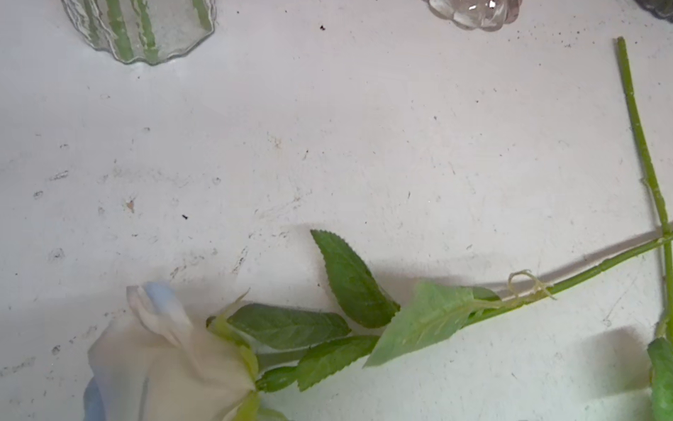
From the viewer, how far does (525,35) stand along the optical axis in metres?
0.342

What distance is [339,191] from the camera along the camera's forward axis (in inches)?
10.32

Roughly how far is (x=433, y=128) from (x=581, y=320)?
13.4 centimetres

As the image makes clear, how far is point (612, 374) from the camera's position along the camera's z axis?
0.235 meters

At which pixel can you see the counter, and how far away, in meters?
(389, 133), 0.284 meters

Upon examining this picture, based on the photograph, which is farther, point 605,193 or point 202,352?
point 605,193

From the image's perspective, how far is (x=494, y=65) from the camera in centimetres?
32.2

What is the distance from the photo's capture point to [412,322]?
7.63 inches

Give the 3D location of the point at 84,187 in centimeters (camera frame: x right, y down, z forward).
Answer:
(-11.6, -1.2, 24.6)

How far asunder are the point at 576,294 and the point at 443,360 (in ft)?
0.291

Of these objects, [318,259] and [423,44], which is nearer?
[318,259]

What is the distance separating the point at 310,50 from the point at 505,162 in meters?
0.141

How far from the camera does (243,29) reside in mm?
304

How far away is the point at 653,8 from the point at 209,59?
1.228 feet

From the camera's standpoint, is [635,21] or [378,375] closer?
[378,375]

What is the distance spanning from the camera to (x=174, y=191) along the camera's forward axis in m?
0.251

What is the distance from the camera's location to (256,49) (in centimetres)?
29.9

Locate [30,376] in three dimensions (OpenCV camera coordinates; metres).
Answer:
(-0.116, 0.059, 0.210)
